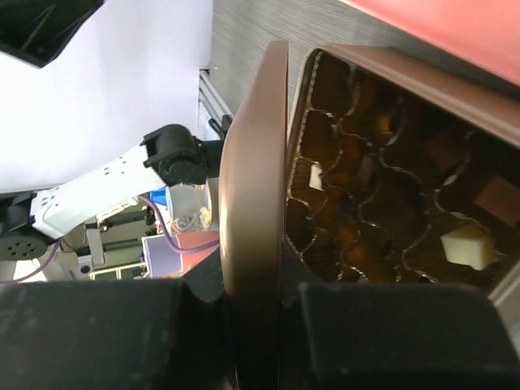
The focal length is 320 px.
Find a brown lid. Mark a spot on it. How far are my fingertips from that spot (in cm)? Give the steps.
Where the fingertips would meet: at (255, 233), depth: about 14.9 cm
Brown lid: at (253, 156), depth: about 6.6 cm
Ahead = object depth - fingertip depth = 6.6 - 14.9 = -8.3 cm
Right of the fingertips: about 0.1 cm
Down from the fingertips: about -2.6 cm
Distance = sqrt(ahead^2 + right^2 + down^2) = sqrt((-8.3)^2 + 0.1^2 + (-2.6)^2) = 8.7 cm
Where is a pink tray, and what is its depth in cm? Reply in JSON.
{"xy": [477, 30], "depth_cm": 17.0}
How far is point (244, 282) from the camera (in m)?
0.066
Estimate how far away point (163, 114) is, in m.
0.765
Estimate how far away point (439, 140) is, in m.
0.179
